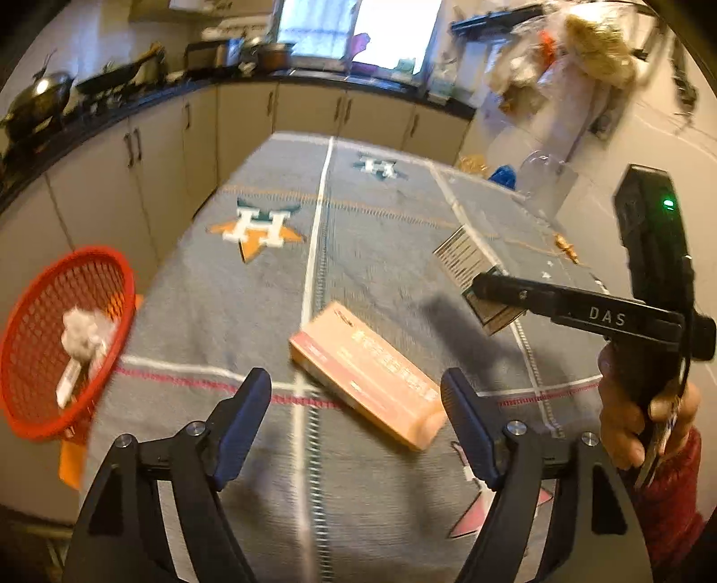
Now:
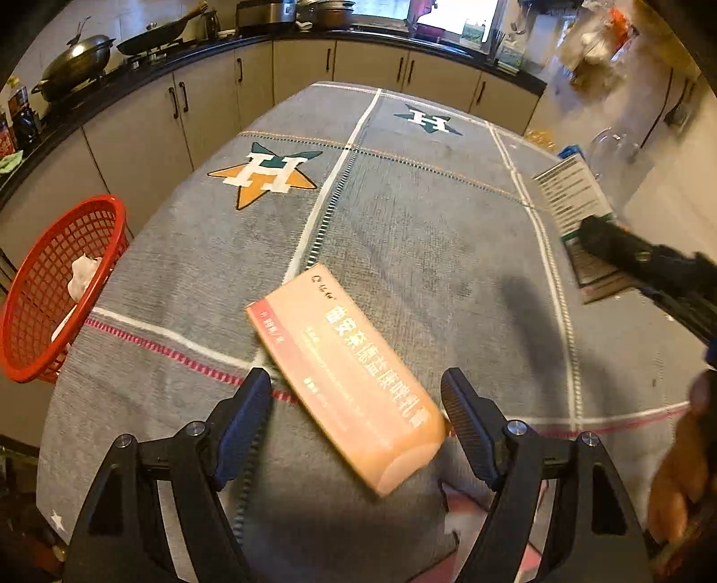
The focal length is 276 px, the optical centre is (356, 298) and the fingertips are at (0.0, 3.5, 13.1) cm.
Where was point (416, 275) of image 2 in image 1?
[398, 302]
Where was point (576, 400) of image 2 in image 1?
[535, 374]
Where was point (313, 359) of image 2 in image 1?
[352, 368]
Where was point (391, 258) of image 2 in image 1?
[377, 292]
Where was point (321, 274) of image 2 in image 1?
[339, 308]
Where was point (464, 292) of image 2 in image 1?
[436, 309]
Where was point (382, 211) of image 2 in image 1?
[361, 256]
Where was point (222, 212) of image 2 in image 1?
[231, 265]
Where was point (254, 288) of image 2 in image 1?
[279, 326]
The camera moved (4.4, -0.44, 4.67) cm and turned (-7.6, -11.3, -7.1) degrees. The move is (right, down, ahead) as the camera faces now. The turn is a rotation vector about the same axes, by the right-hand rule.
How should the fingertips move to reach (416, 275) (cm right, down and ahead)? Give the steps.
Match in image 1: (398, 302)
Lens distortion: small
Without the rotation = (398, 302) rotated by (7.6, 11.3, 7.1) degrees = (458, 273)
Parallax in x = 458 − 416 = 42 px
Pixels from centre = 458 − 356 = 102 px
Depth = (focal length × move right − pixels from centre × move ahead) / parallax = (276 × 4.4 − 102 × 4.67) / 42 = (1214.4 − 476.34) / 42 = 738.06 / 42 = 17.6 cm
Right of the camera = (x − centre x) × depth / focal length = (416 − 356) × 17.6 / 276 = 3.8 cm
Down from the camera = (y − centre y) × depth / focal length = (275 − 298) × 17.6 / 276 = -1.5 cm
From the fingertips = (right, down, depth) − fingertips = (3.8, -1.5, 17.6) − (0.0, 3.5, 13.1) = (3.8, -5.0, 4.5) cm
Would closing now pinch that exact spot? no
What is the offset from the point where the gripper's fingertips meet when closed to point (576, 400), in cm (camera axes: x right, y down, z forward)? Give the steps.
Match in image 1: (535, 374)
Lens distortion: too large to triangulate
Depth by eye ≈ 14.1 cm
Right of the camera ≈ 15.9 cm
Down from the camera ≈ 7.4 cm
From the fingertips = (right, down, depth) − fingertips = (15.9, 7.4, 14.1) − (0.0, 3.5, 13.1) = (15.9, 3.9, 1.0) cm
Would closing now pinch that exact spot? no
